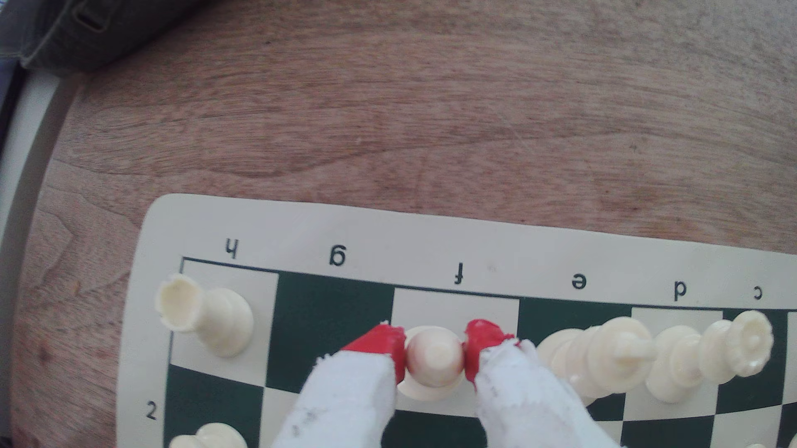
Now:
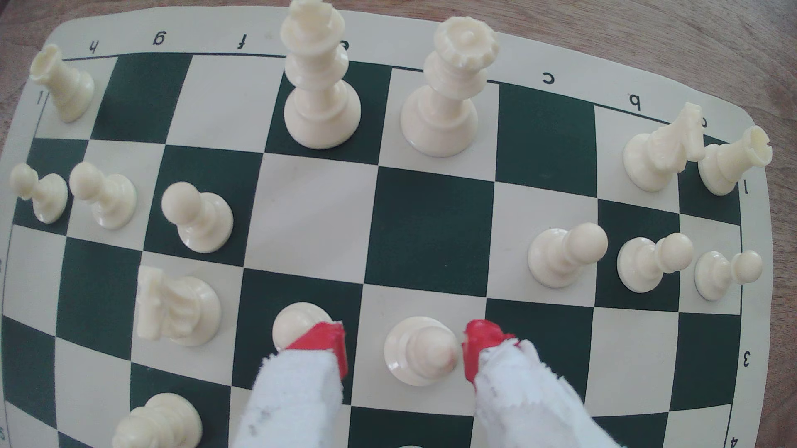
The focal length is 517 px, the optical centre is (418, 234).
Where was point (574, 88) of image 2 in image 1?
[777, 297]
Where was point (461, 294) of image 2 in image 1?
out of view
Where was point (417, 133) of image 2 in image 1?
[664, 388]
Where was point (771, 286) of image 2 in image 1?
out of view
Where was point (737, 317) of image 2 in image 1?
out of view
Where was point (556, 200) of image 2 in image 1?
[758, 416]
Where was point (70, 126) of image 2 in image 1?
[225, 362]
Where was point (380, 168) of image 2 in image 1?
[626, 423]
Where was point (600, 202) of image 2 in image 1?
[786, 406]
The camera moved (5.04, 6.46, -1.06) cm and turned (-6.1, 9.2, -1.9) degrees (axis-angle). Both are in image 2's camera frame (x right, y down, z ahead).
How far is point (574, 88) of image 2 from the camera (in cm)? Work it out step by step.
Same point in image 1: (777, 297)
Lens distortion: too large to triangulate
Depth ≈ 17.3 cm
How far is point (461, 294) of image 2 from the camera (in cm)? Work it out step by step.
Same point in image 1: out of view, so can't triangulate
Depth ≈ 15.3 cm
